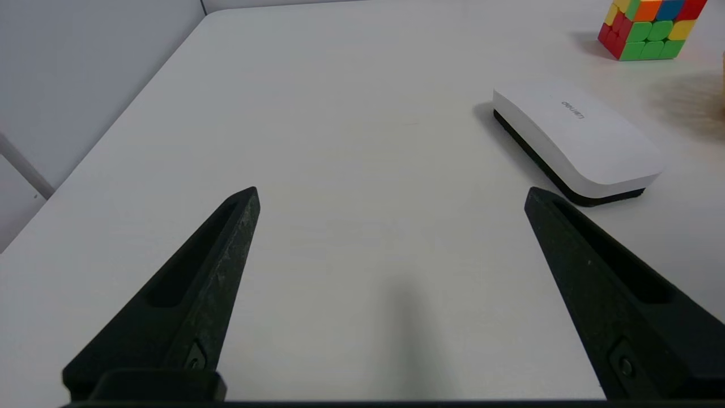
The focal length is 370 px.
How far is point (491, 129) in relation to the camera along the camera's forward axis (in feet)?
1.033

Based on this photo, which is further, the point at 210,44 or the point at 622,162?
the point at 210,44

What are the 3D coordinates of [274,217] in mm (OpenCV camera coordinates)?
(-62, 8, 260)

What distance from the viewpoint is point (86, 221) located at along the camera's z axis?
27.2 centimetres

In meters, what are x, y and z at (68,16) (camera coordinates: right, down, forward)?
(-0.274, -0.177, 0.337)

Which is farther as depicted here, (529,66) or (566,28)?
(566,28)

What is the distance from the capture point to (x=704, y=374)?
62 mm

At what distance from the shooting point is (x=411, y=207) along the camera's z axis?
258mm

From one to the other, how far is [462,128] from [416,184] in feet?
0.274

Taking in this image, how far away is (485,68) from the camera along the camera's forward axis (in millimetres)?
396

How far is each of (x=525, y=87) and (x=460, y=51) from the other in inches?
6.01

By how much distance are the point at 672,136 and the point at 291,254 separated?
0.313 m

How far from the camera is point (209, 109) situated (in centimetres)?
37.7

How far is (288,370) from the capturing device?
184mm

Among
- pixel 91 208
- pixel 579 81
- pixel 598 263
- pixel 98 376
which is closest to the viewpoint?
pixel 98 376

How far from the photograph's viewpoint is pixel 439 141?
0.309m

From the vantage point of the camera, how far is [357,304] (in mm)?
207

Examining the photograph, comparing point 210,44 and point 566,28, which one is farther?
point 210,44

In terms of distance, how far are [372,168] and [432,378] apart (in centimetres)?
16.2

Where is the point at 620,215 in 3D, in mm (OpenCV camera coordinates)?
(169, 6, 237)

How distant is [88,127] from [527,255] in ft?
1.328

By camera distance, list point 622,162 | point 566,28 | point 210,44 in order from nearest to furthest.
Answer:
point 622,162
point 566,28
point 210,44
